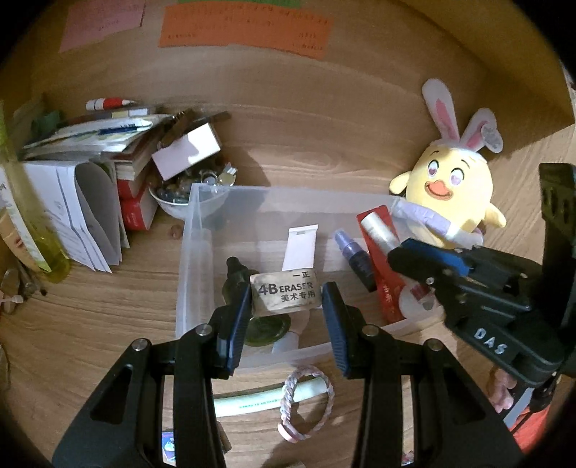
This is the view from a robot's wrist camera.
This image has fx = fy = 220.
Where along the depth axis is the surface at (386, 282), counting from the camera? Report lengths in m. Maybe 0.202 m.
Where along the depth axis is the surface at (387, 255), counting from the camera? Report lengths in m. Maybe 0.154 m.
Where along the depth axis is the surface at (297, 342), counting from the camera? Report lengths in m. Maybe 0.168 m.
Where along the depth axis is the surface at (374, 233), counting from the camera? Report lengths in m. Maybe 0.164 m.
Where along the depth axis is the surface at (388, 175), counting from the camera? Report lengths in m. Maybe 0.370 m.
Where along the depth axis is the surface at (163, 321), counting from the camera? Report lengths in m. Maybe 0.171 m.
